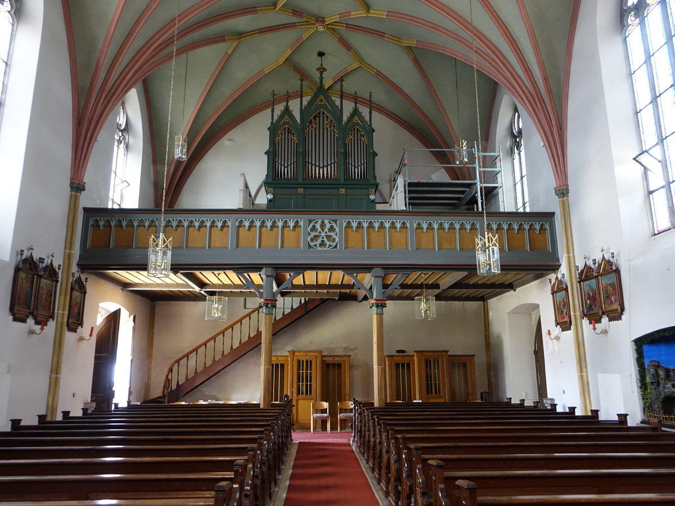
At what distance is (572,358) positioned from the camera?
1273cm

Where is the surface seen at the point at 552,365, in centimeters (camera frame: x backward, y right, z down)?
(-1398, 592, 310)

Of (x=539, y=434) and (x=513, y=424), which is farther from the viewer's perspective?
(x=513, y=424)

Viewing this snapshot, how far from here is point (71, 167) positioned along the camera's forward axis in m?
12.5

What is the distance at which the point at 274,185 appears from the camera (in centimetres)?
1630

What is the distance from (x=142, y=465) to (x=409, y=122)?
17.0 m

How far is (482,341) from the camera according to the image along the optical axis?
1938 centimetres

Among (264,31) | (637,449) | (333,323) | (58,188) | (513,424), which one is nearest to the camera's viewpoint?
(637,449)

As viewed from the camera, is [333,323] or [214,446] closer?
[214,446]

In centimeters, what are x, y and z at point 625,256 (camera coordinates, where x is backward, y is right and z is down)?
(-1074, 611, 8)

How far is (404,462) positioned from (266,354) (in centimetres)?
732

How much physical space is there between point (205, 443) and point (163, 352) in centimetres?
1277

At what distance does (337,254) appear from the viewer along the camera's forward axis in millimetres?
13297

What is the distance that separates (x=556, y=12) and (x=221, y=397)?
632 inches

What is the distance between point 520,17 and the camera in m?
12.6

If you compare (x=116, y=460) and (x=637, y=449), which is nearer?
(x=116, y=460)

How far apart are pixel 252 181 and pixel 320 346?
683 cm

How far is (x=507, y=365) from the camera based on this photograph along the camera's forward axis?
17547mm

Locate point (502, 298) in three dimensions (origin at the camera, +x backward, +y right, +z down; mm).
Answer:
(-18219, 5915, 1628)

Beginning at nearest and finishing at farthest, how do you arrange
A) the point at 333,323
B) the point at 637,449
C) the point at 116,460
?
1. the point at 116,460
2. the point at 637,449
3. the point at 333,323

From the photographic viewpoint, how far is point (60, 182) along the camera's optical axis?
1204cm

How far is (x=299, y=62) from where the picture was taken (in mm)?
18875

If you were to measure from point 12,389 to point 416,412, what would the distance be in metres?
8.27
